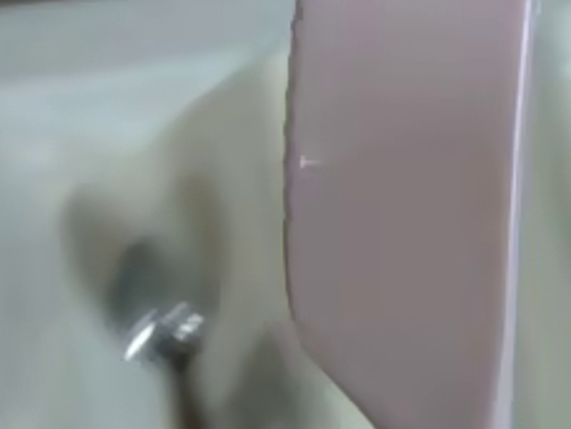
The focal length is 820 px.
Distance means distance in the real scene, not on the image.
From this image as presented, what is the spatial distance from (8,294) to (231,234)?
0.225ft

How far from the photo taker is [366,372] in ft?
0.26

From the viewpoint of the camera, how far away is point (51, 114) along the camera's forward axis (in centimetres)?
24.0

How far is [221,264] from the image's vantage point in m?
0.27

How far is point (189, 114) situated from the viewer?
0.820 feet

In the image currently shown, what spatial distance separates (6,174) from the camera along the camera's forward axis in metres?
0.25

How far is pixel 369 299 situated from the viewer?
0.08 m

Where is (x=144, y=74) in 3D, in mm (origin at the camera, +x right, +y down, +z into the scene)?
(-35, -36, 228)

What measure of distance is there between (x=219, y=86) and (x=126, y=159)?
4.7 cm

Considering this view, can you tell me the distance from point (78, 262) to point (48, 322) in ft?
0.07

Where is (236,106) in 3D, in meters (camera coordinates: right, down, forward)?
(-0.013, -0.030, 0.245)

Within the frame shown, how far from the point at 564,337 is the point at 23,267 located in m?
0.17

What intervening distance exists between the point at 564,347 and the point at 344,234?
0.611 ft

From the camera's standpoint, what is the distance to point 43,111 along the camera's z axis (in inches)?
9.41

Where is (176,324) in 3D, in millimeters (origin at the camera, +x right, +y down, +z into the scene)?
(-33, 35, 265)

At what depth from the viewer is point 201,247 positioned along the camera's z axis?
268 millimetres

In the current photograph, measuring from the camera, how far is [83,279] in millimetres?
265
